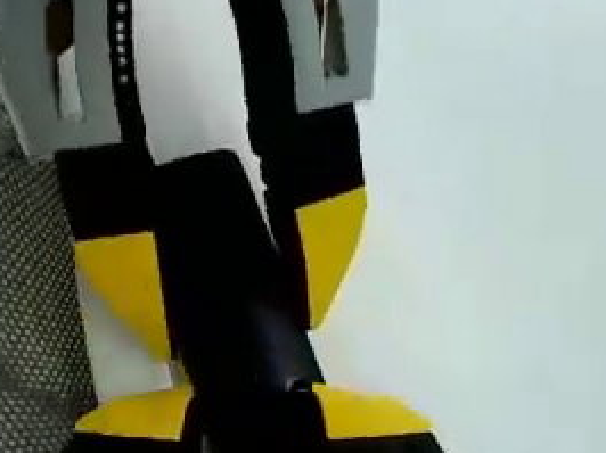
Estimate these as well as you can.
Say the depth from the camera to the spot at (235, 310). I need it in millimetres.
134
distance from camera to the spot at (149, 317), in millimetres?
120
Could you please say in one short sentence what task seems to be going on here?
A gripper seems to be reaching for or handling a dark, elongated object, though the exact task isn't clear.
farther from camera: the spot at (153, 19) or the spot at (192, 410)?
spot at (153, 19)
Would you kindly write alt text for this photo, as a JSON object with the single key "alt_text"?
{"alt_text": "Close view of grey, black and yellow gripper parts around a dark object, with a plain white area on the right and dark mesh on the left."}
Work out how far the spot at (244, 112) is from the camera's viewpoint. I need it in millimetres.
183
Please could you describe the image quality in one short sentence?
The image is somewhat soft and low in detail, with very dark black areas against a bright, pale background.
